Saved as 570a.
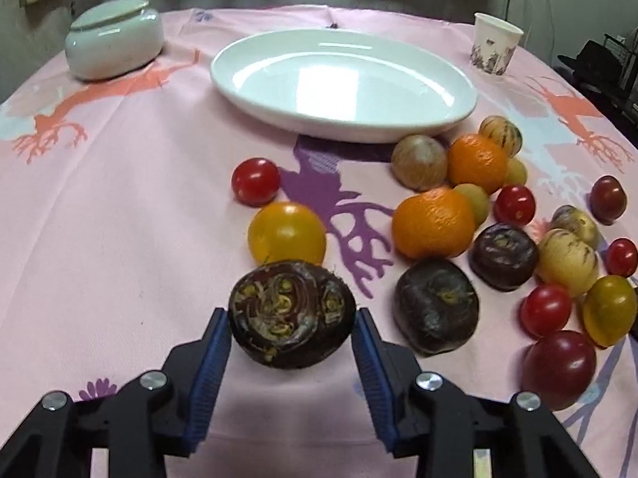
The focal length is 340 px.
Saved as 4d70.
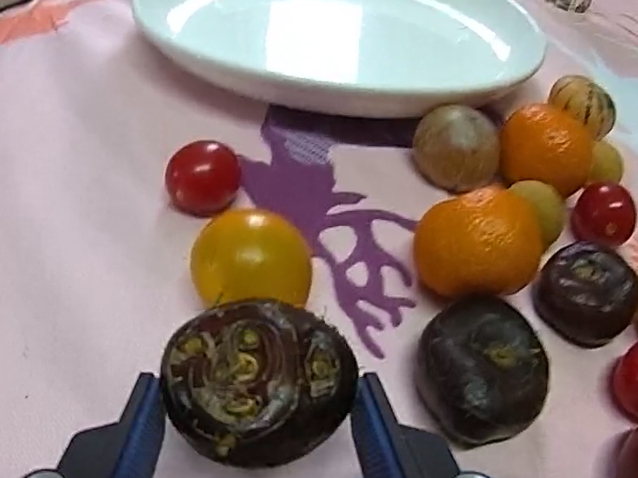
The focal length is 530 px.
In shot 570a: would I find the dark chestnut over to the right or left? Right.
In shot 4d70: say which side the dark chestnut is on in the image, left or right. Right.
